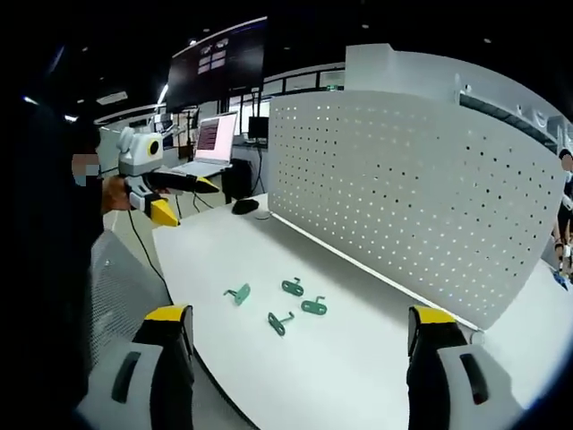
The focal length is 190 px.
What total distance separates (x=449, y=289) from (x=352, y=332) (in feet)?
0.686

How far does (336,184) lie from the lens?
40.0 cm

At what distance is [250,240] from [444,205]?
44.6cm

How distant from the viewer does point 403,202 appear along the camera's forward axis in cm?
29.9

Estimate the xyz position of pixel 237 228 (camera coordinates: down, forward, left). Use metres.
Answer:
(0.027, 0.535, 0.172)

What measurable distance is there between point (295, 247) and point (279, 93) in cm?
484.0

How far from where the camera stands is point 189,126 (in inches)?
124.63

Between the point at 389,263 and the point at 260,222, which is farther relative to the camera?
the point at 260,222

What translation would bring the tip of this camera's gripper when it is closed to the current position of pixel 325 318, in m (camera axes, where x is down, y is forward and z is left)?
(0.114, 0.164, -0.038)

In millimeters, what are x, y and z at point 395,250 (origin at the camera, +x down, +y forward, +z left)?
(61, 336, -195)

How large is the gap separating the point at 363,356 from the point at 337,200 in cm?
31.6

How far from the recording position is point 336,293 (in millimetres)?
343

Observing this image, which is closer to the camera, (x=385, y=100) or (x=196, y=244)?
(x=385, y=100)

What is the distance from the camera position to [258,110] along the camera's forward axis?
4418 mm

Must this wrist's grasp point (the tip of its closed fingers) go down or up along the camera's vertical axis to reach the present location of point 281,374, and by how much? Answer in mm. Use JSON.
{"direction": "down", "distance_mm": 159}

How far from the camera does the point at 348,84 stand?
2261mm

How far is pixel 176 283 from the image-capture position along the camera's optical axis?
0.325 m

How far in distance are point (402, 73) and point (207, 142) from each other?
2.684 m

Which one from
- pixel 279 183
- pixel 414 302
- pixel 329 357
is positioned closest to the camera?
pixel 329 357

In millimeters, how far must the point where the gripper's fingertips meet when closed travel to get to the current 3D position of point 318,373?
178

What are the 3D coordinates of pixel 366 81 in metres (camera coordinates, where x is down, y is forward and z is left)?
(-2.023, 2.084, -1.020)

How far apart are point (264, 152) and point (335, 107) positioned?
2391 mm

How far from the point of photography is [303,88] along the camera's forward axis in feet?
11.606

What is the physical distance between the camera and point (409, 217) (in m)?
0.297

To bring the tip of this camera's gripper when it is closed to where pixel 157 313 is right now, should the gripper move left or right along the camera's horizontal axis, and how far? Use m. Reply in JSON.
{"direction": "left", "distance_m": 0.090}

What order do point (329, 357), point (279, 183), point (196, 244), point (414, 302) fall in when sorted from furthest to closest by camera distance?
point (279, 183) > point (196, 244) > point (414, 302) > point (329, 357)
